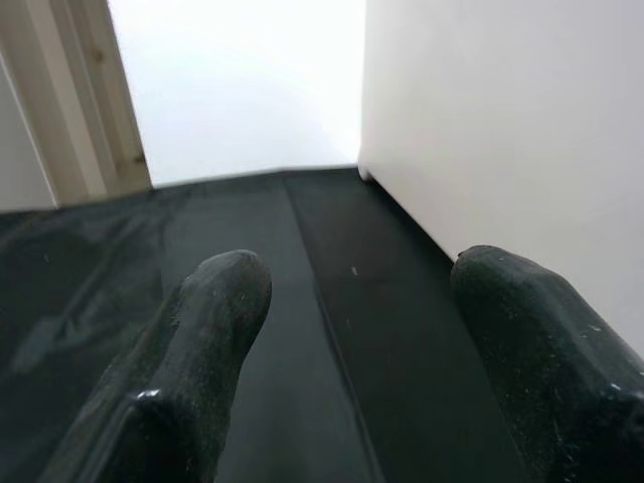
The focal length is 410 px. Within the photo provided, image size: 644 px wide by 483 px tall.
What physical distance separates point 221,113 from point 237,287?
55.2 centimetres

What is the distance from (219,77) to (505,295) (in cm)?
56.9

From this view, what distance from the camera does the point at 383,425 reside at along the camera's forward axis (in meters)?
0.23

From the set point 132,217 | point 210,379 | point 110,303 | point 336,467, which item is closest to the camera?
point 210,379

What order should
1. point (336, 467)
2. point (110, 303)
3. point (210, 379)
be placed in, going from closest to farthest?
1. point (210, 379)
2. point (336, 467)
3. point (110, 303)

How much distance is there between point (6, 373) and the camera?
28.7 cm

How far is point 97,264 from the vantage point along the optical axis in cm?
42.3

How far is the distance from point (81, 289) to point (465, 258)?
38.9cm

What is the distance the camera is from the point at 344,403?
249 millimetres

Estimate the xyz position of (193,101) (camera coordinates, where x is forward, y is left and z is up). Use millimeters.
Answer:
(571, 186, 192)

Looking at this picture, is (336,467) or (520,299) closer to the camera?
(520,299)

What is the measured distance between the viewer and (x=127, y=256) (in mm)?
438

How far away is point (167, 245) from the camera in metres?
0.46

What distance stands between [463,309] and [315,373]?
196mm

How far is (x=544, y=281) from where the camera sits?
0.07 m

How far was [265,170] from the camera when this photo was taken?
24.64 inches

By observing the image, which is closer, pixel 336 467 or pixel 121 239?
pixel 336 467

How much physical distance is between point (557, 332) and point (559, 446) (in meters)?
0.02

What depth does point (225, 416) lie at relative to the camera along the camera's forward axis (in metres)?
0.07

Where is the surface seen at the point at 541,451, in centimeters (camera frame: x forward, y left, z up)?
(6.6, -3.5, -3.5)

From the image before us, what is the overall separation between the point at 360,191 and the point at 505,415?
51.7cm

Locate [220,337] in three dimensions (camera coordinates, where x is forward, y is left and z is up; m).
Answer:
(0.068, 0.018, -0.017)

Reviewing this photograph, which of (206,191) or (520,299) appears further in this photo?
(206,191)
